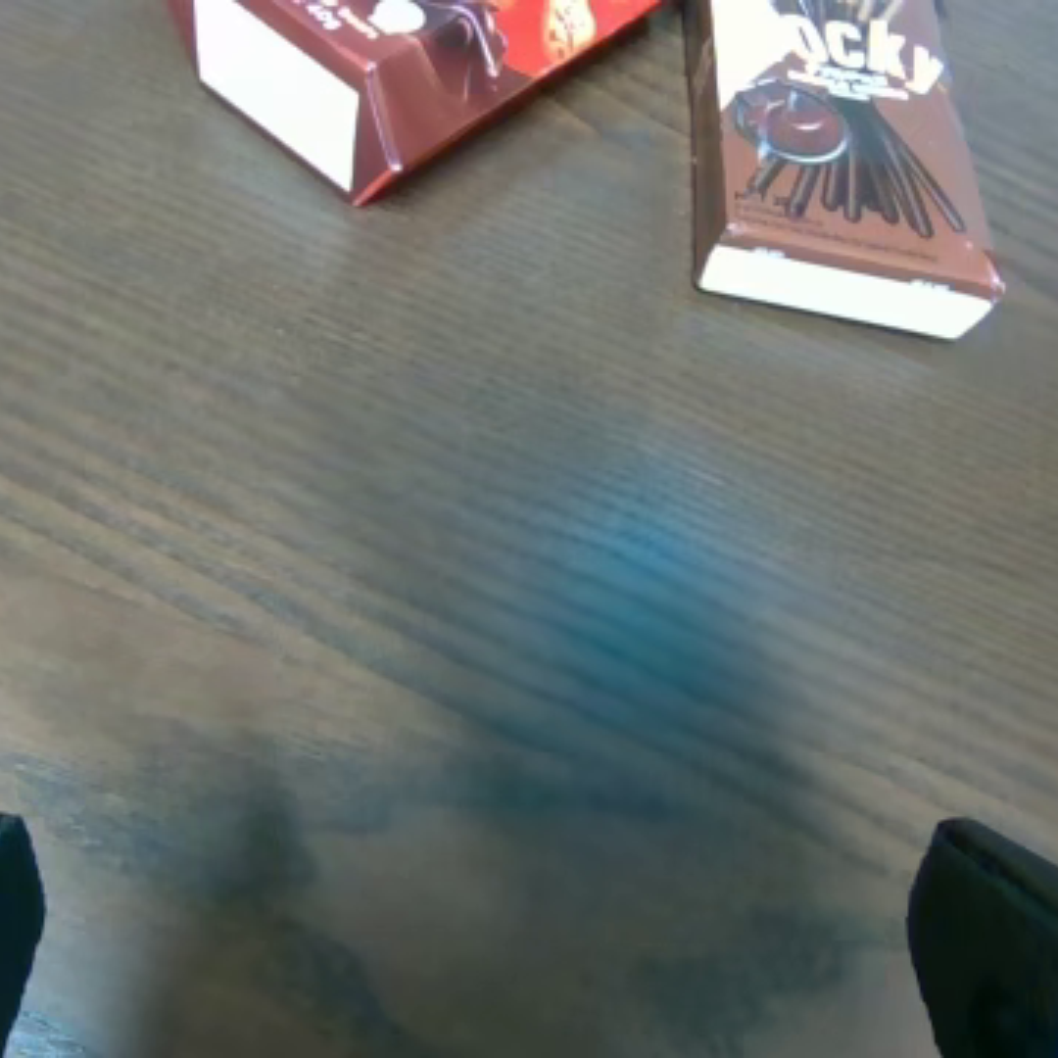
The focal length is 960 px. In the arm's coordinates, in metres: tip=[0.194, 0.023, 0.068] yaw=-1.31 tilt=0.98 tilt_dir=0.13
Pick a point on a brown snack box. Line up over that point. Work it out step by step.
Brown snack box: at (844, 233)
Where the gripper would land: (366, 949)
Gap right in the picture ≈ 0.106 m
Gap up in the picture ≈ 0.165 m
Picture right, in the arm's axes = (cos(yaw), sin(yaw)) = (cos(-1.31), sin(-1.31)) = (0.258, -0.966)
Picture up, in the arm's axes = (-sin(yaw), cos(yaw)) = (0.966, 0.258)
Move = gap right × picture right + gap up × picture up = 0.106 × (0.258, -0.966) + 0.165 × (0.966, 0.258) = (0.187, -0.060) m
Goal = tip + move = (0.194, 0.023) + (0.187, -0.060) = (0.381, -0.037) m
Length of the move = √(0.187² + (-0.060)²) = 0.196 m
Lined up before moving (within 0.02 m)? 0.196 ≥ 0.02, so no
